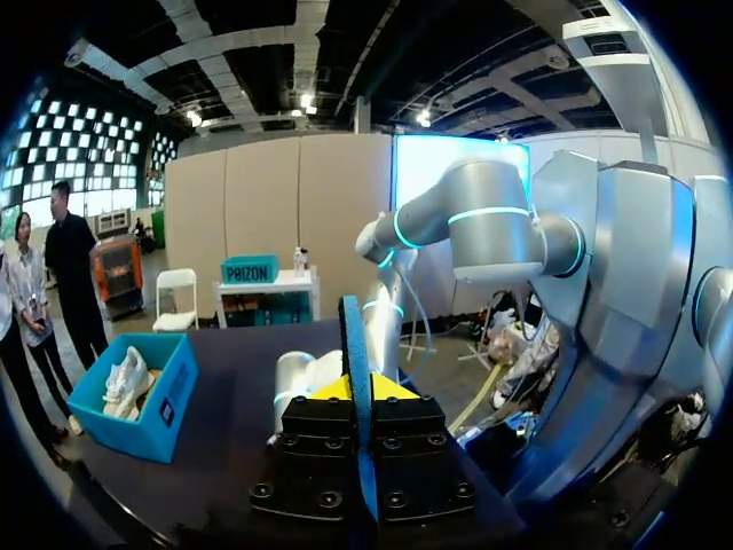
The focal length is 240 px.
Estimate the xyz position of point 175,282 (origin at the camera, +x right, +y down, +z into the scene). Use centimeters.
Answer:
(-165.4, 1.6, 165.2)

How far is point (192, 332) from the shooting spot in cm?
81.8

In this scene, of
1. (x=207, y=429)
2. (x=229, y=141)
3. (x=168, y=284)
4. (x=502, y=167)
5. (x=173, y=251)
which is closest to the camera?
(x=502, y=167)

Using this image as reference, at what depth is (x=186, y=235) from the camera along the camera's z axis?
6.321ft

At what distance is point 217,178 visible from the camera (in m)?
1.84

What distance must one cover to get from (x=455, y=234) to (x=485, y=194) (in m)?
0.07

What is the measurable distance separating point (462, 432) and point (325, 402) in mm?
1561

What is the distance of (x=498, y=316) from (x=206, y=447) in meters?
2.50

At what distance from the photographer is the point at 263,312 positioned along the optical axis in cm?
171.5

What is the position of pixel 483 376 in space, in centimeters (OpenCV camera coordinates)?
(98.8, 79.3, 172.3)

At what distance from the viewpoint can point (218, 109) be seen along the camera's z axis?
485.6cm

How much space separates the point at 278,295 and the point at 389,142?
1.59m

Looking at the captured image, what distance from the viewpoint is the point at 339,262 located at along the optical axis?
7.136ft

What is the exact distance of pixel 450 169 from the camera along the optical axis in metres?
0.30

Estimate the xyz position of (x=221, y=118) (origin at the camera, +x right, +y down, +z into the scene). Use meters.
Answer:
(-4.228, -4.793, 5.030)

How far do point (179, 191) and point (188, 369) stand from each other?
7.195 ft

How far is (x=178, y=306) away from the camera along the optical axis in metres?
2.19

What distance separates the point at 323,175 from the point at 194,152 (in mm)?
6986

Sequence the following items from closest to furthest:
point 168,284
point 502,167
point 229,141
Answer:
point 502,167 → point 168,284 → point 229,141

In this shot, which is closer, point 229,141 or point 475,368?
point 475,368

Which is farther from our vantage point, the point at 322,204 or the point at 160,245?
the point at 160,245

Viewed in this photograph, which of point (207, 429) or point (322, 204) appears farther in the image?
point (322, 204)

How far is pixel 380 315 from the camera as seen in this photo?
1.786 ft
